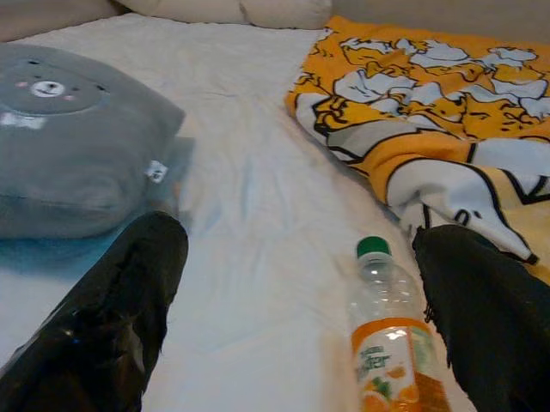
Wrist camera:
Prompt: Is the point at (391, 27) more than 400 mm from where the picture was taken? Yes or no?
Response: Yes

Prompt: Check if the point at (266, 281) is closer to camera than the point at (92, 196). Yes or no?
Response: No

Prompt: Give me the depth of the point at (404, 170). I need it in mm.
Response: 337 mm

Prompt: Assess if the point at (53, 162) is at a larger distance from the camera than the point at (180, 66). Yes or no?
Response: No

